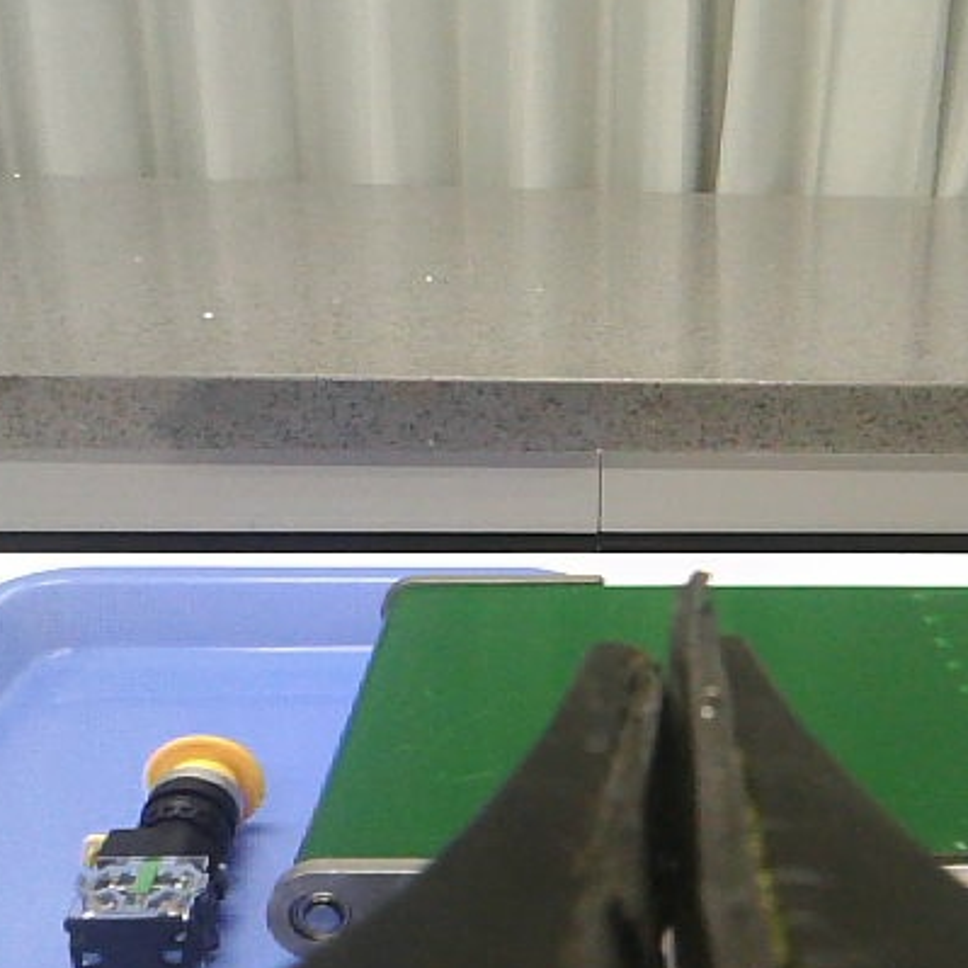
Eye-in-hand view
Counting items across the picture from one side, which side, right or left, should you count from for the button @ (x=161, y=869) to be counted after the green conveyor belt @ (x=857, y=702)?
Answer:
right
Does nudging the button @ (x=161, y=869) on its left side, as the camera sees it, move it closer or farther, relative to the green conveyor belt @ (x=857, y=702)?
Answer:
closer
